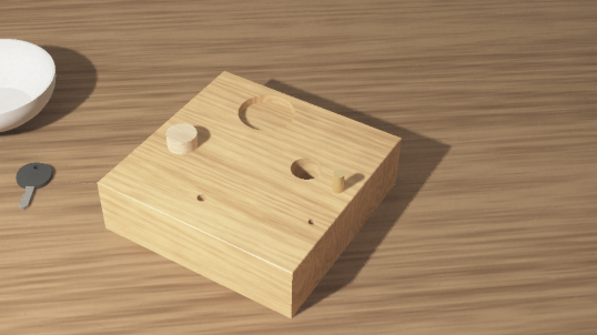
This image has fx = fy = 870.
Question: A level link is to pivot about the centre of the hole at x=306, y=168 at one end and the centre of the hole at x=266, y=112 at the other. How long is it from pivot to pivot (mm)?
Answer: 63

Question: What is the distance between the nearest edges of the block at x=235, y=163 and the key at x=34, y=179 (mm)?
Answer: 57

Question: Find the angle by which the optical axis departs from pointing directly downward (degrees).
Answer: 48

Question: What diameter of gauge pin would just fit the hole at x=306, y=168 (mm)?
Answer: 20

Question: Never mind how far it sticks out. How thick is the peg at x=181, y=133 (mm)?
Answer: 20

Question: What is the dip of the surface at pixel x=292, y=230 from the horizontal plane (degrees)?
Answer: 0

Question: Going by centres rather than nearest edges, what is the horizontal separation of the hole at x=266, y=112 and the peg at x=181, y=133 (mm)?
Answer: 64

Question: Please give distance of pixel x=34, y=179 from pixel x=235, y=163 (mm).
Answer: 147

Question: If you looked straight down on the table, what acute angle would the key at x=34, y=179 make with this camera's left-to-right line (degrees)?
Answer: 88

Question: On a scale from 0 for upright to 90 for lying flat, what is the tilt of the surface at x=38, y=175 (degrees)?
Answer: 89

